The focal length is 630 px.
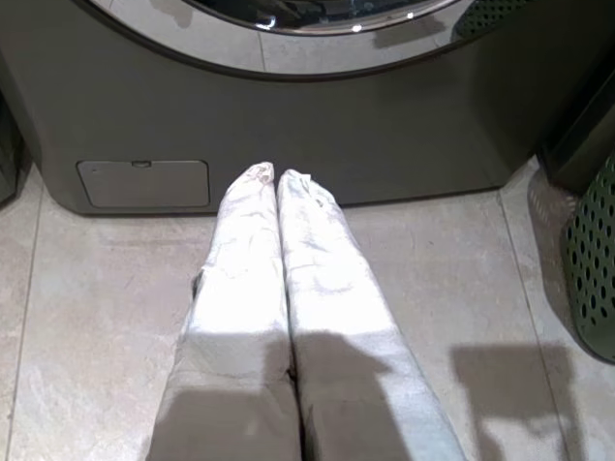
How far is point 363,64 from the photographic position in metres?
0.638

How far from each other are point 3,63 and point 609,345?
0.753 metres

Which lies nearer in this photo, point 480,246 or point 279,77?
point 279,77

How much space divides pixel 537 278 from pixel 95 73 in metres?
0.631

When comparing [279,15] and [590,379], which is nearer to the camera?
[279,15]

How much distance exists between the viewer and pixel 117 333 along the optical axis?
0.797m

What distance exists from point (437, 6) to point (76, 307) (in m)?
0.557

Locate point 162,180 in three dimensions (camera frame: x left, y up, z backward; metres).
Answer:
(0.184, 0.064, -0.789)

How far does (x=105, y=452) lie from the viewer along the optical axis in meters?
0.729

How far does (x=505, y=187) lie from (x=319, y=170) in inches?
12.13

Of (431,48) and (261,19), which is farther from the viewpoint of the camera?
(431,48)

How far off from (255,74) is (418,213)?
38.6cm

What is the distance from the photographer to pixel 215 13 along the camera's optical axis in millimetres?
554

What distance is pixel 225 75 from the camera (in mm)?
630

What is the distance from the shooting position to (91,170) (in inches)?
29.71

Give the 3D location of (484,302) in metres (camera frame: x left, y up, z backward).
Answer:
(-0.228, -0.094, -0.876)

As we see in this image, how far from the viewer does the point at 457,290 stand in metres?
0.881

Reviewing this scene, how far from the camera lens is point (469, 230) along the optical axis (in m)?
0.926

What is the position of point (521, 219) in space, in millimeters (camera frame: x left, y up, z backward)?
(-296, 16, -944)

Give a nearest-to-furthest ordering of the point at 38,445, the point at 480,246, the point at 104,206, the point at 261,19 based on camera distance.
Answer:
the point at 261,19, the point at 38,445, the point at 104,206, the point at 480,246

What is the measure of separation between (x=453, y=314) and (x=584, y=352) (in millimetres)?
166

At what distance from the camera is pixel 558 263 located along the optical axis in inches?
36.12

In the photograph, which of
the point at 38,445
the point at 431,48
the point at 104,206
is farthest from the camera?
the point at 104,206
